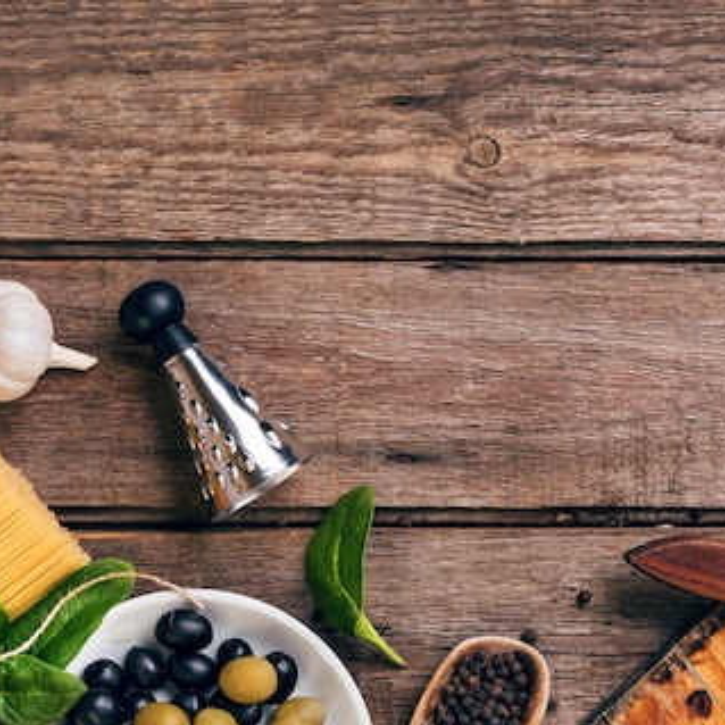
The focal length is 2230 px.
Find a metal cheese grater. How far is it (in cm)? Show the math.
Position in the image: (212, 407)
Edge pixels: (139, 287), (262, 494)
Apparent span = sqrt((262 - 139)^2 + (494 - 287)^2) = 241 px
True span: about 8.8 cm
Distance = focal length * true span / apparent span = 2230 * 8.8 / 241 = 81.4 cm
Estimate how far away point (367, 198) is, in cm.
84.0
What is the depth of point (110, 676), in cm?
81.1
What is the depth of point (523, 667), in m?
0.838
